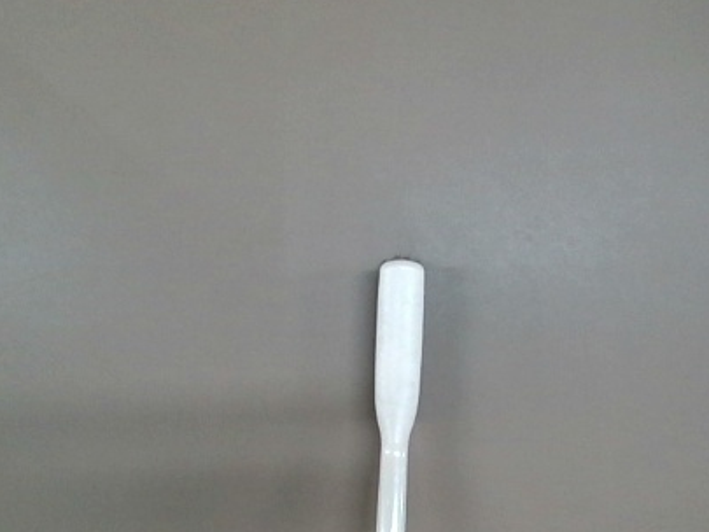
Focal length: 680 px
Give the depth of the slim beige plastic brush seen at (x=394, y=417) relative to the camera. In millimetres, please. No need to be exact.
569 mm.

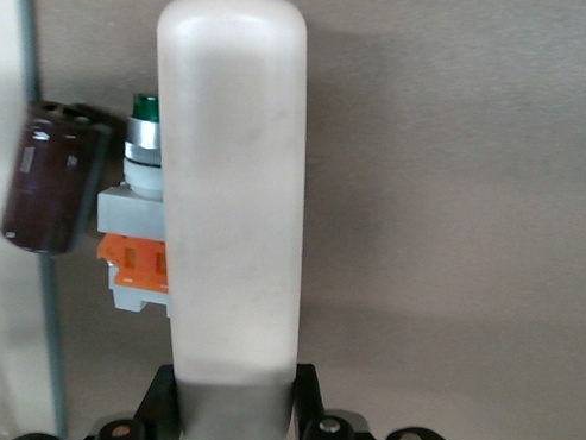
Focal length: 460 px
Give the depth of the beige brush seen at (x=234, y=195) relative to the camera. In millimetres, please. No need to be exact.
119 mm.

